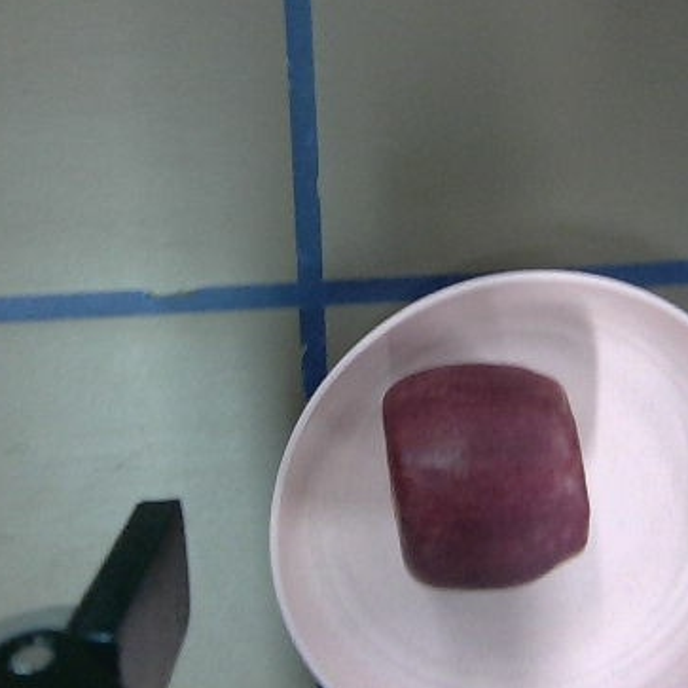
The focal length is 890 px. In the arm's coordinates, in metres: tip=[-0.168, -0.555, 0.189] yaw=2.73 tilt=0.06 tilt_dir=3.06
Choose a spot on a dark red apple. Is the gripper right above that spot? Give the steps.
Dark red apple: pixel (488, 474)
Spot straight below the gripper: (401, 329)
Error right in the image ≈ 0.023 m
Error up in the image ≈ -0.036 m
Image right, in the arm's axes = (cos(yaw), sin(yaw)) = (cos(2.73), sin(2.73)) = (-0.916, 0.400)
Image up, in the arm's axes = (-sin(yaw), cos(yaw)) = (-0.400, -0.916)
Move = error right * image right + error up * image up = 0.023 * (-0.916, 0.400) + (-0.036) * (-0.400, -0.916) = (-0.007, 0.042) m
Target = tip + move = (-0.168, -0.555) + (-0.007, 0.042) = (-0.175, -0.513) m
Length of the move = sqrt((-0.007)^2 + 0.042^2) = 0.043 m
Lined up (within 0.02 m)? 0.043 >= 0.02, so no
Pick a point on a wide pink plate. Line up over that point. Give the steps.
Wide pink plate: pixel (567, 668)
Spot straight below the gripper: (401, 329)
Error right in the image ≈ 0.067 m
Error up in the image ≈ -0.150 m
Image right, in the arm's axes = (cos(yaw), sin(yaw)) = (cos(2.73), sin(2.73)) = (-0.916, 0.400)
Image up, in the arm's axes = (-sin(yaw), cos(yaw)) = (-0.400, -0.916)
Move = error right * image right + error up * image up = 0.067 * (-0.916, 0.400) + (-0.150) * (-0.400, -0.916) = (-0.001, 0.164) m
Target = tip + move = (-0.168, -0.555) + (-0.001, 0.164) = (-0.169, -0.391) m
Length of the move = sqrt((-0.001)^2 + 0.164^2) = 0.164 m
Lined up before the move (within 0.02 m)? 0.164 >= 0.02, so no
